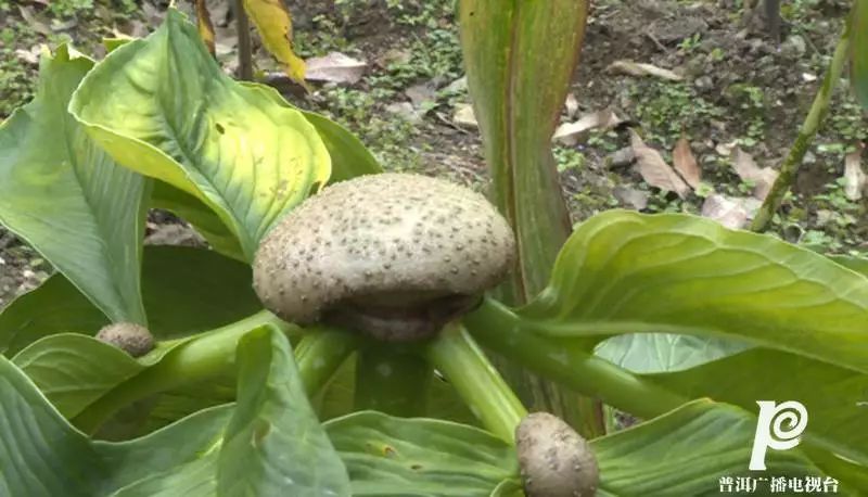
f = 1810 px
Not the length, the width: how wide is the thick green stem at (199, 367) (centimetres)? 1.5 centimetres
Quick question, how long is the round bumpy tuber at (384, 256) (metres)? 0.088 metres
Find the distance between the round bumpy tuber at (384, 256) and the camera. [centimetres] 59.8 centimetres
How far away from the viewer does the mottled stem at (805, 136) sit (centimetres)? 90.4 centimetres
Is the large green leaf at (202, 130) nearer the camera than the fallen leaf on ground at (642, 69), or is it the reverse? the large green leaf
